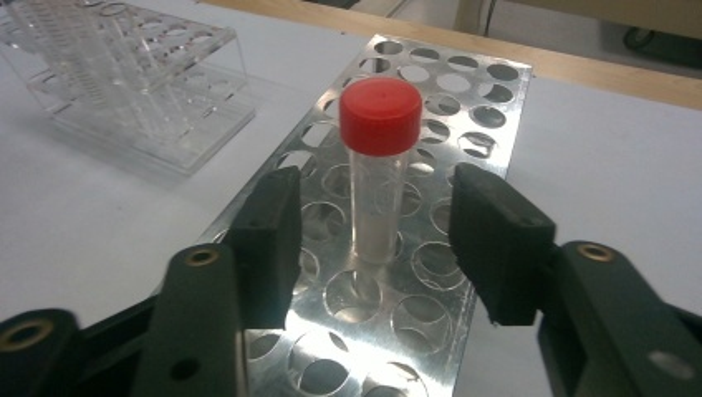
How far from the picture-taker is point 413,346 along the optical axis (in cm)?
11.1

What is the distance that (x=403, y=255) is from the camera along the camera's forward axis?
5.16 inches

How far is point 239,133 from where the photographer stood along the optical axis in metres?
0.29

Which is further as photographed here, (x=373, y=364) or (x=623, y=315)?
(x=373, y=364)

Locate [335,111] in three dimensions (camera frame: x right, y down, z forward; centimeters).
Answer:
(-0.8, -4.5, 18.6)

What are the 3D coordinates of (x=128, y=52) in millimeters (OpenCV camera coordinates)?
(-136, -89, 218)

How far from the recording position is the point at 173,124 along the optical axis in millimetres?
235

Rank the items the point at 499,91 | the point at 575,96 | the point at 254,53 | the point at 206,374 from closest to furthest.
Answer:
the point at 206,374 → the point at 499,91 → the point at 575,96 → the point at 254,53

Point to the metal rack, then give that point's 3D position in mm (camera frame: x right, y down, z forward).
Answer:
(462, 100), at (60, -52, 192)

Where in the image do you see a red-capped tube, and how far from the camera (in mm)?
[378,166], 91 mm

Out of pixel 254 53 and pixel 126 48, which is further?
pixel 254 53

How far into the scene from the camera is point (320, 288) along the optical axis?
0.403 ft

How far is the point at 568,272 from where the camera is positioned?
6.6 centimetres

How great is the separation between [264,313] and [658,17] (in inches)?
64.89

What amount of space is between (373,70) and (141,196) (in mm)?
176

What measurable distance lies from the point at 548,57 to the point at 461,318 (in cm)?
40.2

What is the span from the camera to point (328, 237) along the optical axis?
136mm

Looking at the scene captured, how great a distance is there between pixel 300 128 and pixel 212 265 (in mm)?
118

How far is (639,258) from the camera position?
0.22 meters
